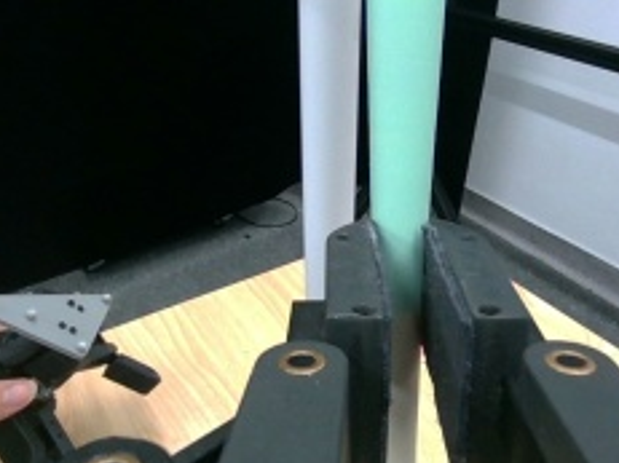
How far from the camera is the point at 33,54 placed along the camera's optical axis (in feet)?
4.34

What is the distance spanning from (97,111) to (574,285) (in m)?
1.38

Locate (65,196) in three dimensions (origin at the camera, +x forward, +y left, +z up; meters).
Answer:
(1.524, 0.615, 0.088)

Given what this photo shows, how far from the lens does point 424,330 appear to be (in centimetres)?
10.4

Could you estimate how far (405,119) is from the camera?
8.8cm

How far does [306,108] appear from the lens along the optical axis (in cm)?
19.1

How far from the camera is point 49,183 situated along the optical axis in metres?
1.48

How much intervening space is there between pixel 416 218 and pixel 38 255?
1625mm

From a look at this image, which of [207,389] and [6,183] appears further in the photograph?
[6,183]

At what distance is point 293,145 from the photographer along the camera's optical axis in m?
1.86

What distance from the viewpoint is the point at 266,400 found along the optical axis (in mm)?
63

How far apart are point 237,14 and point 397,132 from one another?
1573mm

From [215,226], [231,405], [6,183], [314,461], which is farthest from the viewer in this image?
[215,226]

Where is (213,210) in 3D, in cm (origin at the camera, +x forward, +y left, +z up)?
(180.1, 28.9, 6.5)

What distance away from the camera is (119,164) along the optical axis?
5.124 feet

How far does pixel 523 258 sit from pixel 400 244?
5.882 feet

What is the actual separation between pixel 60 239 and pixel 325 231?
1.51 m

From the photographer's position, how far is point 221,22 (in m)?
1.53

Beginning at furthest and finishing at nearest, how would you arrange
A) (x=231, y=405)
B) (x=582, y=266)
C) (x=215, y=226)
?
(x=215, y=226)
(x=582, y=266)
(x=231, y=405)

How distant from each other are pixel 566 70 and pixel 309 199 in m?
1.56

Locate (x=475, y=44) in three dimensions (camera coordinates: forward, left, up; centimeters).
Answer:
(160.5, -46.9, 52.7)

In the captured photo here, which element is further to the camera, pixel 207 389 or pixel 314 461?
pixel 207 389

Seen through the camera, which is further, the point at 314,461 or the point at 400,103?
the point at 400,103
